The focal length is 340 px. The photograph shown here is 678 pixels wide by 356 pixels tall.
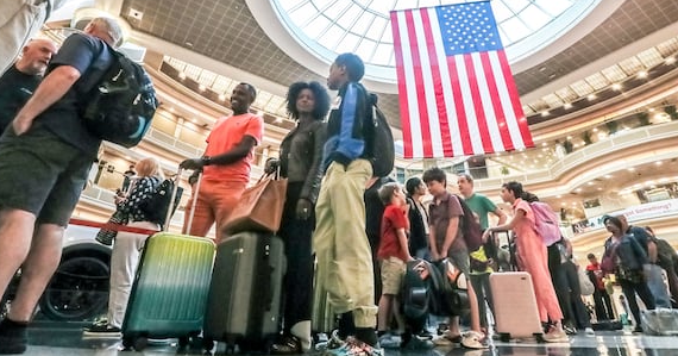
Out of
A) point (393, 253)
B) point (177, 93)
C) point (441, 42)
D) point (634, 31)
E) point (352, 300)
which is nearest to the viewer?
point (352, 300)

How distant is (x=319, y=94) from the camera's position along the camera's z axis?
211 cm

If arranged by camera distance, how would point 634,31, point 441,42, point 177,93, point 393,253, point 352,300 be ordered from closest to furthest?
point 352,300, point 393,253, point 441,42, point 634,31, point 177,93

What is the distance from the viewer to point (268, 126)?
18692 mm

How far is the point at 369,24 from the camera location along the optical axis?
46.7ft

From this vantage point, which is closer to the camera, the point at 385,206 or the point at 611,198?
the point at 385,206

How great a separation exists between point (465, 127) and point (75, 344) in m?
5.95

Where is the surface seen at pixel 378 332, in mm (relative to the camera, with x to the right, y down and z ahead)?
(273, 1054, 2324)

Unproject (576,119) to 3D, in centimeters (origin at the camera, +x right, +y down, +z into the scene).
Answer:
(1311, -322, 1870)

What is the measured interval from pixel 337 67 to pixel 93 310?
3.64m

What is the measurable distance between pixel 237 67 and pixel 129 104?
488 inches

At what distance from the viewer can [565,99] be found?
59.3 ft

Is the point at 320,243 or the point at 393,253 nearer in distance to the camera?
the point at 320,243

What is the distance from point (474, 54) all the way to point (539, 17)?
28.4 feet

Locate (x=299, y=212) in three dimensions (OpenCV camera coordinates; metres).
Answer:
(-0.19, 0.16, 1.62)

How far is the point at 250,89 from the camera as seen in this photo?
2440 mm

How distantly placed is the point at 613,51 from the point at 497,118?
10160 mm

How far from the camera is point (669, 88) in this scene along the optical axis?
15.3 metres

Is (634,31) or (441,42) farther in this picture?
(634,31)

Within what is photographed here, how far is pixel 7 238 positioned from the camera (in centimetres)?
126

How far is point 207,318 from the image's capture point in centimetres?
170

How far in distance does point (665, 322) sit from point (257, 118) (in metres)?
4.56

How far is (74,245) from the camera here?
355 cm
